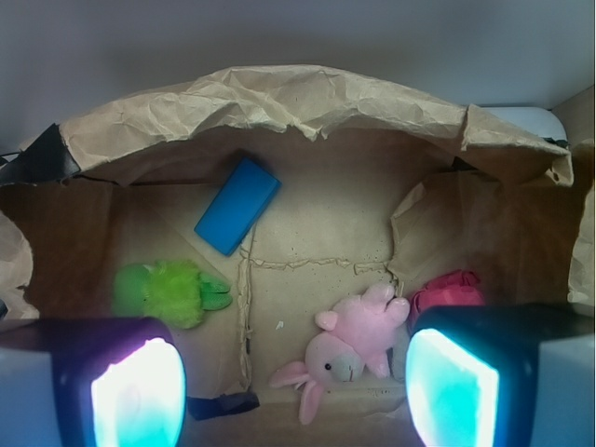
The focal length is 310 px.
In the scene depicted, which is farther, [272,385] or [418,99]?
[272,385]

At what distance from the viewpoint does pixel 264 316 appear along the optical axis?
0.211 meters

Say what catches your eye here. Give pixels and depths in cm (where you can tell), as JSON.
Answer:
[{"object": "pink bunny", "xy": [349, 345], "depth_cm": 18.8}, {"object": "brown paper-lined box", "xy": [278, 103]}, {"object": "blue block", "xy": [237, 204], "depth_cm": 20.2}, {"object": "red wad", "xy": [446, 290], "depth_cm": 17.2}, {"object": "lime-green plush", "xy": [168, 290], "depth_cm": 18.5}]

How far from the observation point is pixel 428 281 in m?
0.199

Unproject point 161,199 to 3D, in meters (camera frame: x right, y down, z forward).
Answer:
(-0.090, -0.021, 0.226)

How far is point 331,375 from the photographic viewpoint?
0.182 metres

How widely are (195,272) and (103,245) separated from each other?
6.5 centimetres

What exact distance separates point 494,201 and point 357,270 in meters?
0.099

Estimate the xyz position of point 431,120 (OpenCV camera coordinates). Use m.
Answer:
(0.049, -0.035, 0.099)

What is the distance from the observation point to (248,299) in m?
0.208

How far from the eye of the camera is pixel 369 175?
21.9 centimetres

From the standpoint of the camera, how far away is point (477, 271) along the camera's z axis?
19.6cm

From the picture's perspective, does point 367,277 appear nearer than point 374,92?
No

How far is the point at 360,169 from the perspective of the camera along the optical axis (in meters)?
0.220

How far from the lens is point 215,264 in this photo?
21.6 cm

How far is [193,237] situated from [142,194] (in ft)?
0.168
